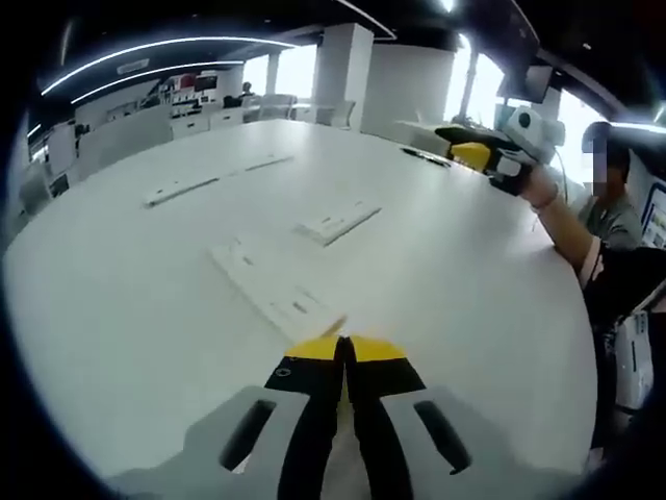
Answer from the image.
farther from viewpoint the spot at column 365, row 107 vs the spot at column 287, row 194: the spot at column 365, row 107
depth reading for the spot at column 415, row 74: 359.6 cm
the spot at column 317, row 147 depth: 55.8 cm
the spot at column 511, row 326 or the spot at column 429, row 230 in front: the spot at column 511, row 326
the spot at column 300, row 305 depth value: 16.0 cm
